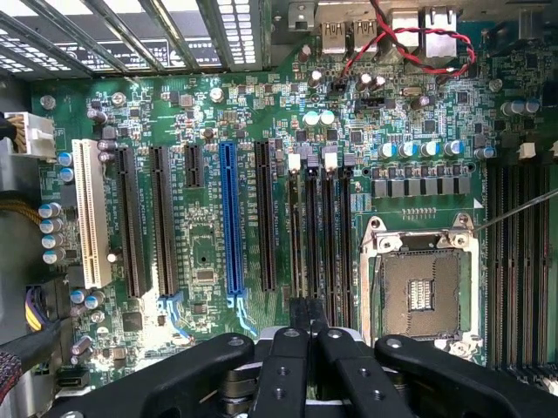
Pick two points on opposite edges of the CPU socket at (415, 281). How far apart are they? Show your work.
Physical span ≈ 7.7 cm
Edge pixels: (360, 283), (478, 280)
Apparent span = sqrt((478 - 360)^2 + (283 - 280)^2) = 118 px
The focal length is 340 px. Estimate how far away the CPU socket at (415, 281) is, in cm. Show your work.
Distance from the camera = focal length * physical span / apparent span = 340 * 7.7 / 118 = 22.2 cm
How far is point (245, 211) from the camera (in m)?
0.213
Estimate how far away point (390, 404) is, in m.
0.073
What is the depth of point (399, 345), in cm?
10.3
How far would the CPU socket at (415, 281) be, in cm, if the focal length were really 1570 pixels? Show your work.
Distance from the camera = focal length * physical span / apparent span = 1570 * 7.7 / 118 = 102.4 cm
